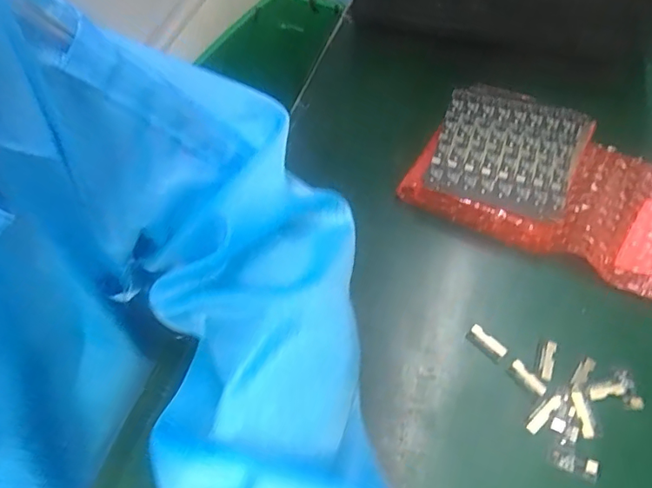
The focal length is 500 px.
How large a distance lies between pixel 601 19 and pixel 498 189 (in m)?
0.158

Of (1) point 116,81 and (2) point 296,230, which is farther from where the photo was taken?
(2) point 296,230

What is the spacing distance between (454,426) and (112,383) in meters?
0.212

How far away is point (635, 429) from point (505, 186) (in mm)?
168

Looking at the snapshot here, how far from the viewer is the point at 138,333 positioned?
0.322 m

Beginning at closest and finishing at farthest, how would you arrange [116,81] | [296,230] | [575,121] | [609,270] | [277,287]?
1. [116,81]
2. [277,287]
3. [296,230]
4. [609,270]
5. [575,121]

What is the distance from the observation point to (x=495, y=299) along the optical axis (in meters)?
0.329

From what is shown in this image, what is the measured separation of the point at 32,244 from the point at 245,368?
113 millimetres

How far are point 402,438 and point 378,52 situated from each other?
0.328 m

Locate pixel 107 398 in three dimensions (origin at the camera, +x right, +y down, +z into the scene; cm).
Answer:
(-14.0, 9.9, 32.1)

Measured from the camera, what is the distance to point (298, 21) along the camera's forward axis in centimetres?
83.0

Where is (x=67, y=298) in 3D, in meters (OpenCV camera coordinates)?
(-0.132, 0.028, 0.256)

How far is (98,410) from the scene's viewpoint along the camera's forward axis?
1.046 feet

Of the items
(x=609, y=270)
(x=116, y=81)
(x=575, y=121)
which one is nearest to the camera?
(x=116, y=81)

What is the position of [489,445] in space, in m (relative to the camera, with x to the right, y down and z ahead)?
(0.092, 0.114, 0.282)

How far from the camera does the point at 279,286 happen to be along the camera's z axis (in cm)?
25.4

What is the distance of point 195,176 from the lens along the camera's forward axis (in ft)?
0.826

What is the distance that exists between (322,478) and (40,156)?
178 mm

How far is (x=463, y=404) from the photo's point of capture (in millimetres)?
296

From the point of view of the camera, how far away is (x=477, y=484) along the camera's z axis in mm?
271

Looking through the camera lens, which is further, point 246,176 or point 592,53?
point 592,53

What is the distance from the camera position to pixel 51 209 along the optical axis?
0.224m

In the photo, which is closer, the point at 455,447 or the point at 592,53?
the point at 455,447
